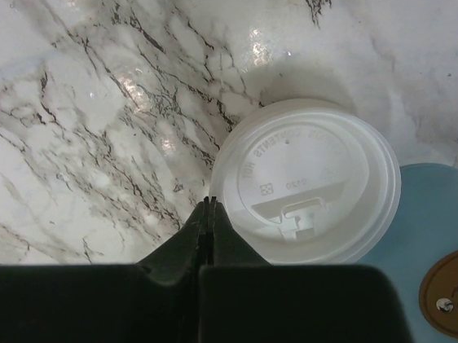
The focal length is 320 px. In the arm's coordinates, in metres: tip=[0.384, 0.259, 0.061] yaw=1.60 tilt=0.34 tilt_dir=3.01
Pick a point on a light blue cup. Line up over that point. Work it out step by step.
Light blue cup: at (438, 220)
Where the gripper would land: (208, 160)
Gap right in the picture ≈ 0.120 m
Gap up in the picture ≈ -0.018 m
Picture right, in the arm's axes = (cos(yaw), sin(yaw)) = (cos(1.60), sin(1.60)) = (-0.029, 1.000)
Picture up, in the arm's axes = (-sin(yaw), cos(yaw)) = (-1.000, -0.029)
Move = gap right × picture right + gap up × picture up = 0.120 × (-0.029, 1.000) + (-0.018) × (-1.000, -0.029) = (0.015, 0.121) m
Goal = tip + move = (0.384, 0.259) + (0.015, 0.121) = (0.399, 0.380) m
Length of the move = √(0.015² + 0.121²) = 0.122 m
Lined up already (within 0.02 m)? 0.122 ≥ 0.02, so no
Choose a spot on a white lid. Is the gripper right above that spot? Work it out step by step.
White lid: at (306, 183)
Where the gripper would land: (208, 160)
Gap right in the picture ≈ 0.052 m
Gap up in the picture ≈ -0.005 m
Picture right, in the arm's axes = (cos(yaw), sin(yaw)) = (cos(1.60), sin(1.60)) = (-0.029, 1.000)
Picture up, in the arm's axes = (-sin(yaw), cos(yaw)) = (-1.000, -0.029)
Move = gap right × picture right + gap up × picture up = 0.052 × (-0.029, 1.000) + (-0.005) × (-1.000, -0.029) = (0.003, 0.052) m
Goal = tip + move = (0.384, 0.259) + (0.003, 0.052) = (0.387, 0.311) m
Length of the move = √(0.003² + 0.052²) = 0.052 m
Lined up (within 0.02 m)? 0.052 ≥ 0.02, so no
